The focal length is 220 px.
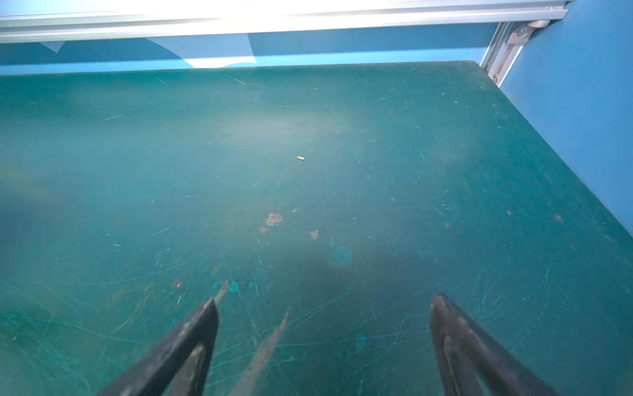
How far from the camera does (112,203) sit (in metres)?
0.221

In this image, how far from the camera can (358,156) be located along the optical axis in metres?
0.246

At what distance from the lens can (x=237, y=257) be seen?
18.4cm

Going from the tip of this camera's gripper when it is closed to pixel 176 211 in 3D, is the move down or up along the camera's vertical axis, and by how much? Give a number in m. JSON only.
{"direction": "up", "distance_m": 0.024}

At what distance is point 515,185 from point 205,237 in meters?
0.292

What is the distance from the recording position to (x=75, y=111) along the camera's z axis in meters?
0.325

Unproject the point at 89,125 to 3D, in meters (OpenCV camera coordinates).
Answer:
(-0.313, -0.072, 0.302)

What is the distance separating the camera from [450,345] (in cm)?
8.2

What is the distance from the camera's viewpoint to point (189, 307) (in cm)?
16.3

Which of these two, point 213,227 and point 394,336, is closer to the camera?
point 394,336

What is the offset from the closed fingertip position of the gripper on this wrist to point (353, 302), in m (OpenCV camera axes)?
(0.026, 0.031, 0.066)

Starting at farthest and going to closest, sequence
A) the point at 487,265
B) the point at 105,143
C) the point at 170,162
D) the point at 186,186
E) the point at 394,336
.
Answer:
1. the point at 105,143
2. the point at 170,162
3. the point at 186,186
4. the point at 487,265
5. the point at 394,336

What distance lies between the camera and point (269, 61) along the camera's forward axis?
385mm

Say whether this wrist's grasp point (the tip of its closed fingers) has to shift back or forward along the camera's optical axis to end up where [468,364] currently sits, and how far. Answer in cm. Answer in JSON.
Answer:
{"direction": "back", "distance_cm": 1.8}

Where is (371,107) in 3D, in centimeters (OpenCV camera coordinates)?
(7.1, -9.4, 29.9)

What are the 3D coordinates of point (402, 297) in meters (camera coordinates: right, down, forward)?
(0.061, 0.078, 0.161)

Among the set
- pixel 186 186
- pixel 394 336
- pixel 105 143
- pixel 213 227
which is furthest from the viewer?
pixel 105 143

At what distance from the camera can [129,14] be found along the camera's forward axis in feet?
1.053

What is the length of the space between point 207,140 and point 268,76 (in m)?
0.153

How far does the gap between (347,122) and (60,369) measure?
0.307 metres

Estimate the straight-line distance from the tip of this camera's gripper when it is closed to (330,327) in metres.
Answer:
0.072

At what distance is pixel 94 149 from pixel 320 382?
344 mm

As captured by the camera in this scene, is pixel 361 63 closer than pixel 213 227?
No

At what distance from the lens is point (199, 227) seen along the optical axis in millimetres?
202

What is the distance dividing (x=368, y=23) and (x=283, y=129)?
18.8 centimetres

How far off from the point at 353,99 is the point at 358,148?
0.308ft
